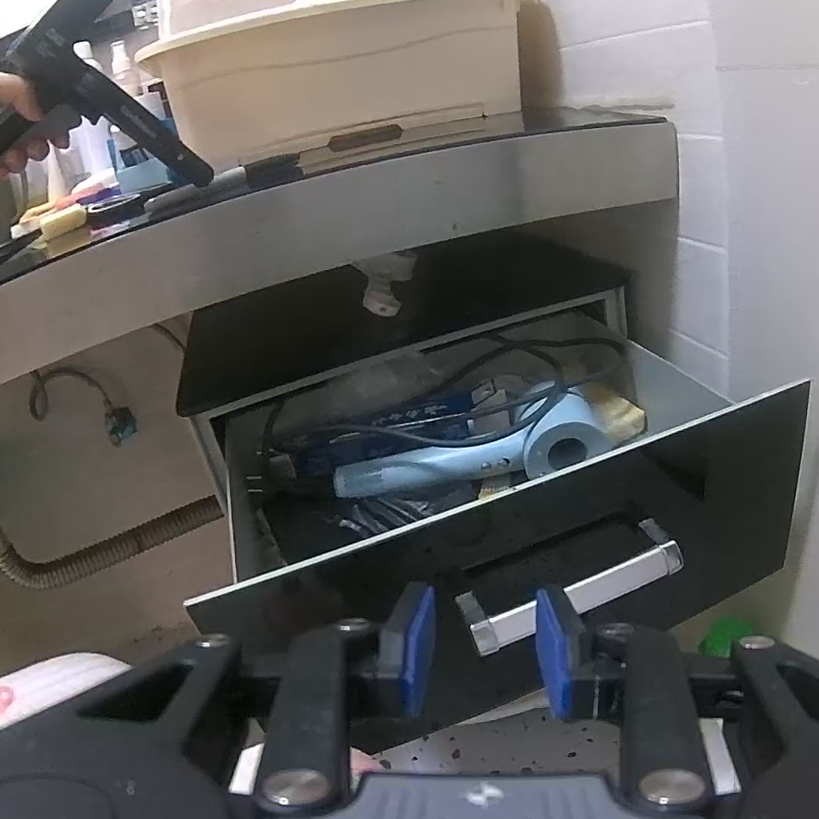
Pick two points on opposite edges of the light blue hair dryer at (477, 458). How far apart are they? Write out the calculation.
True span ≈ 22.3 cm
Edges: (359, 498), (597, 419)
Span in pixels = sqrt((597 - 359)^2 + (498 - 419)^2) = 251 px
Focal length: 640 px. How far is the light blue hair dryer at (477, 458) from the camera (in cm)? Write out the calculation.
Distance from the camera = focal length * true span / span in pixels = 640 * 22.3 / 251 = 56.9 cm
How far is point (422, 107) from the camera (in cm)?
61.0
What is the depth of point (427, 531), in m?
0.352
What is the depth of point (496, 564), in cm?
38.5
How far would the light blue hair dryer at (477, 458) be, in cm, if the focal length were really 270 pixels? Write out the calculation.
Distance from the camera = focal length * true span / span in pixels = 270 * 22.3 / 251 = 24.0 cm
